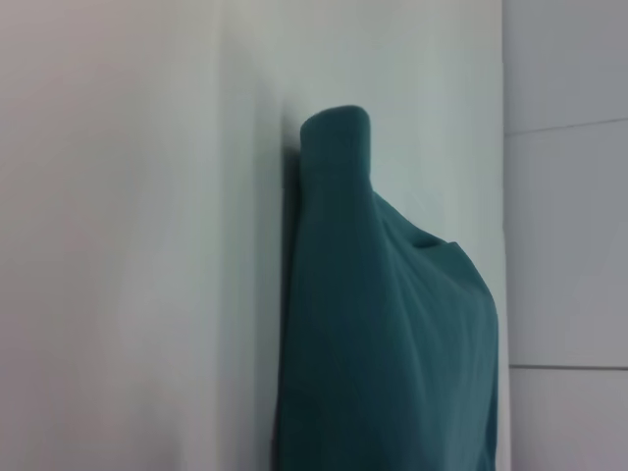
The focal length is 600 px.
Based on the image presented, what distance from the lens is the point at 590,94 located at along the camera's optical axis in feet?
3.139

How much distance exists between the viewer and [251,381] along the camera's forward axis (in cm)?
20.9

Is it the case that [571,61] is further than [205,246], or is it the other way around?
[571,61]

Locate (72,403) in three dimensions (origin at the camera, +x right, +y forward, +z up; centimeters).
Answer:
(-5.4, 13.8, -3.8)

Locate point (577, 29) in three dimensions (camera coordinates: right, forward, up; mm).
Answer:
(447, 1002, 349)

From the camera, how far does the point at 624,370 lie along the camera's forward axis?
808mm

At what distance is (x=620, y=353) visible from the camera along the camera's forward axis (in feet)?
2.675

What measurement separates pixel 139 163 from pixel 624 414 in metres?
0.816

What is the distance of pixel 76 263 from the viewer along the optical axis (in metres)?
0.142

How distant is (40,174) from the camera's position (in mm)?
135

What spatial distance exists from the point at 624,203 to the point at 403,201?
61.9cm

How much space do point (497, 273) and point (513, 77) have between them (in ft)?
1.279

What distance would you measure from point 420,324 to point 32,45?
0.169 m

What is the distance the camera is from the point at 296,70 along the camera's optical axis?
26.2 centimetres

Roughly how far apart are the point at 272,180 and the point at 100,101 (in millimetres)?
90

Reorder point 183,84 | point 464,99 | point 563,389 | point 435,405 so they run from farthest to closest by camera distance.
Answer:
point 563,389, point 464,99, point 435,405, point 183,84

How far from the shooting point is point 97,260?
14.8cm

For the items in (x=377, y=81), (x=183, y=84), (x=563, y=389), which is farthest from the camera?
(x=563, y=389)

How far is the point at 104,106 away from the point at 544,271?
844 millimetres

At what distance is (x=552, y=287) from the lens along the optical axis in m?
0.880

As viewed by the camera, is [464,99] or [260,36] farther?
[464,99]

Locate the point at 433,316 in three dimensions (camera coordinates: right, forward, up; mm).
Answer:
(54, 259, -33)

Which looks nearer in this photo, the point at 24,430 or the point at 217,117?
the point at 24,430
